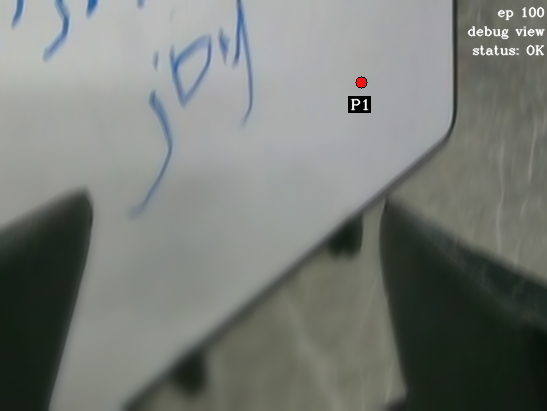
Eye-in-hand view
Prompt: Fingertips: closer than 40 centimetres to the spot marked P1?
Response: yes

